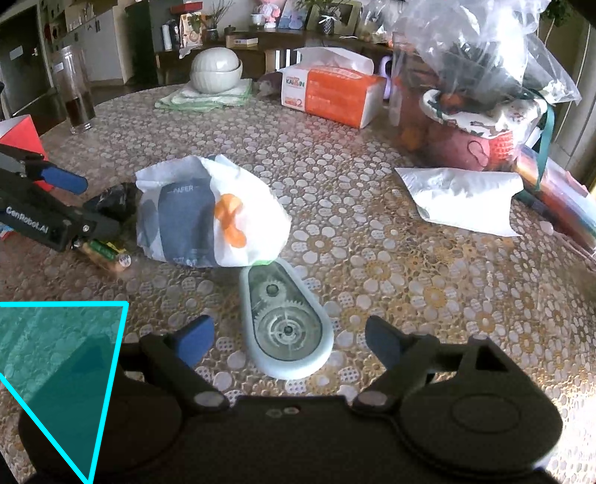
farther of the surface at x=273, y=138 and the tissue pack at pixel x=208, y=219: surface at x=273, y=138
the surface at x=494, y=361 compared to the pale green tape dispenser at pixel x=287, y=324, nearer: surface at x=494, y=361
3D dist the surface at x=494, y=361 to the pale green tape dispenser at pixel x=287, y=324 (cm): 11.1
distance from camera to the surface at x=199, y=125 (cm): 34.4
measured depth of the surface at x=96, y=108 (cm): 45.3
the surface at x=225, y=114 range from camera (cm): 36.8
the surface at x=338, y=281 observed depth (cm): 19.2
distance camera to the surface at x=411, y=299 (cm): 18.4
